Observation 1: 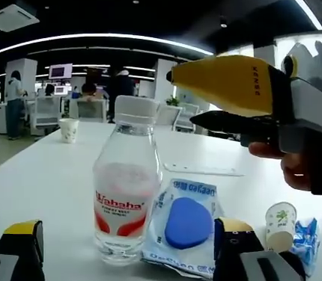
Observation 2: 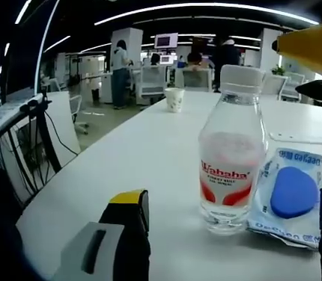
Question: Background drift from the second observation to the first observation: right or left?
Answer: left

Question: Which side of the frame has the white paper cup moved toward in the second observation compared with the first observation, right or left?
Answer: right

